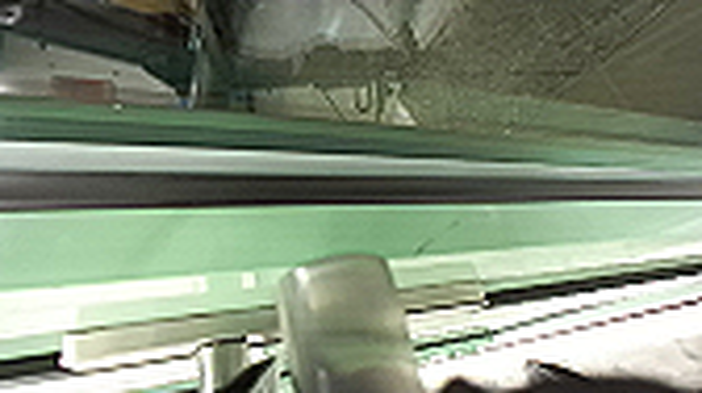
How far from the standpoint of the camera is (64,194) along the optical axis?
0.137 m

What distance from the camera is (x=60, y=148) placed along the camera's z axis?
0.447ft

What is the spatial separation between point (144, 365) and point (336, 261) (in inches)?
6.23

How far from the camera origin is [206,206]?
15.5cm

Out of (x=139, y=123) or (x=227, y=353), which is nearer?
(x=139, y=123)

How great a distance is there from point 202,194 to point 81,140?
46 millimetres

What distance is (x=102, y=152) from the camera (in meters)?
0.143

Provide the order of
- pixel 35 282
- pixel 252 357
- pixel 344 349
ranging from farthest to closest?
pixel 252 357 → pixel 35 282 → pixel 344 349

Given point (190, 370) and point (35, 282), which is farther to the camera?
point (190, 370)

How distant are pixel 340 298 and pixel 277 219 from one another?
0.212 feet

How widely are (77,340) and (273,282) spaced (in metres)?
0.103

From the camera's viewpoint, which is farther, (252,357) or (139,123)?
(252,357)

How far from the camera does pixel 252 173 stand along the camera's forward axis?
0.164 m

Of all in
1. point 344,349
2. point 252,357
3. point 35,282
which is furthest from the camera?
point 252,357

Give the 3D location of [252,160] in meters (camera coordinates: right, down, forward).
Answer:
(-0.042, -0.016, 0.163)

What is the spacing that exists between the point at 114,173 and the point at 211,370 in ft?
0.402

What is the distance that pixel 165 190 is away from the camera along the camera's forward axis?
0.150m

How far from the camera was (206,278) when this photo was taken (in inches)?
7.76

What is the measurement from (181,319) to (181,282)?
0.038 m

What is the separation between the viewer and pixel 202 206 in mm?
154

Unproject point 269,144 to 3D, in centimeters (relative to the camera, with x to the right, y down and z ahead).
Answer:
(-3.5, -2.3, 16.2)

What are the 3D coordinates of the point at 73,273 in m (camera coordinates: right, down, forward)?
(-0.121, 0.034, 0.165)

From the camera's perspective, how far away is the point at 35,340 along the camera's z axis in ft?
0.658
